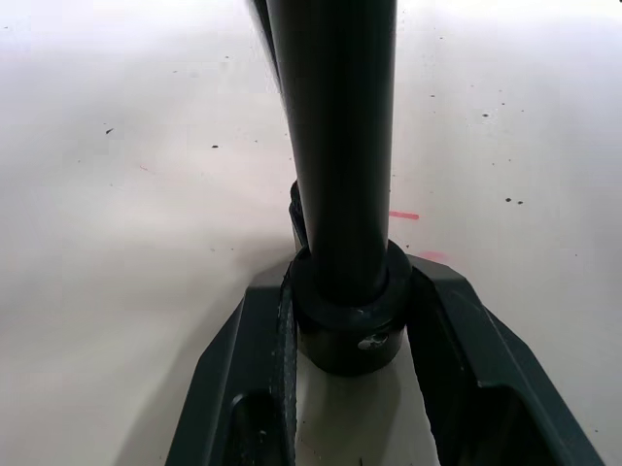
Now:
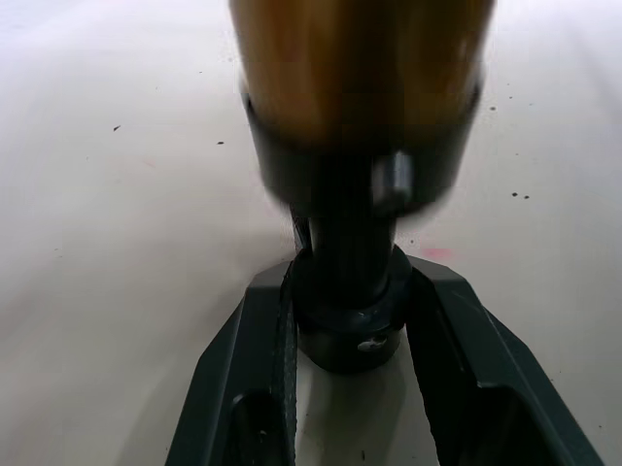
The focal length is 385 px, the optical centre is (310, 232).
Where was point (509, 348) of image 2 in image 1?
on the gripper
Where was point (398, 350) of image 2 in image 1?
[397, 355]
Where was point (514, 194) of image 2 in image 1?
[508, 199]
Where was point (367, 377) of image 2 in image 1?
[366, 382]
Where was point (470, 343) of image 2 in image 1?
on the gripper
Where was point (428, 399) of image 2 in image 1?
on the gripper
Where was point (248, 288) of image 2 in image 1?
on the gripper
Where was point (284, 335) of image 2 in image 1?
on the gripper
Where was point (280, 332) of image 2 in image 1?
on the gripper
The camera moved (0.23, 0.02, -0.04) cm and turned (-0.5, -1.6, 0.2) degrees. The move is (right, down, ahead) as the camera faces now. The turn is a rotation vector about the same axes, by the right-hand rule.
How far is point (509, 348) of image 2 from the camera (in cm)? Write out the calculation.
Match in image 1: it moves with the camera, so can't triangulate
Depth ≈ 6.3 cm
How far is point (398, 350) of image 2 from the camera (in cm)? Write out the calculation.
Match in image 1: (397, 355)
Lens distortion: small
Corrected for the turn = (397, 355) rotated by (0.5, 1.6, -0.2) degrees = (409, 352)
Disparity in x = 409 − 398 = 11 px
Pixels from centre = 409 − 310 = 99 px
Depth = (focal length × move right − pixels from centre × move ahead) / disparity = (385 × 0.23 − 99 × (-0.04)) / 11 = (88.55 − (-3.96)) / 11 = 92.51 / 11 = 8.4 cm
